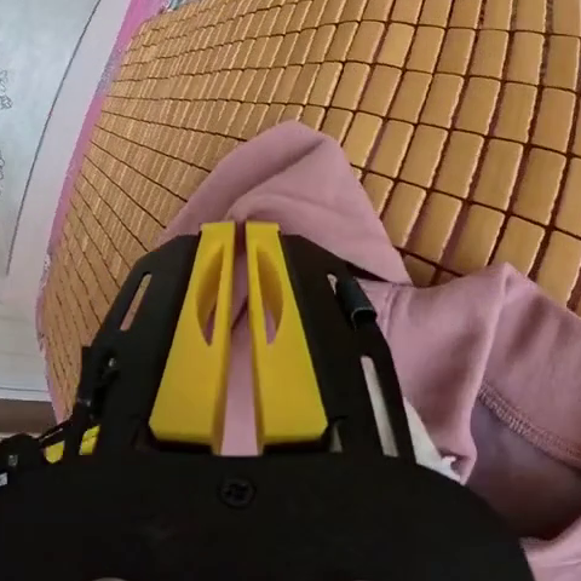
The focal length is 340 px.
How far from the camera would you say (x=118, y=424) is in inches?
2.37

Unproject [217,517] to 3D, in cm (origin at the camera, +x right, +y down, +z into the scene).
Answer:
(-1.0, 3.6, 4.7)

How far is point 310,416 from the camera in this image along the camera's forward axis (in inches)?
2.68

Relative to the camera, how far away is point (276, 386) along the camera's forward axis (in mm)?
72

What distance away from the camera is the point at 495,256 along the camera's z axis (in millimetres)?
191

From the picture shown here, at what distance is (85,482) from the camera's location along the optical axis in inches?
1.81

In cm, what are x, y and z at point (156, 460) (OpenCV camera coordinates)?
(-2.1, 3.0, 5.2)

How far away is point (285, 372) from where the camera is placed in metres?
0.07

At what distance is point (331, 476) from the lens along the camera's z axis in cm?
5.3

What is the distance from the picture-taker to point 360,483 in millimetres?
53

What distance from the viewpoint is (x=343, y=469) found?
0.06m

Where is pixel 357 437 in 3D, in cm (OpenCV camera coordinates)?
(1.4, 2.9, 6.5)
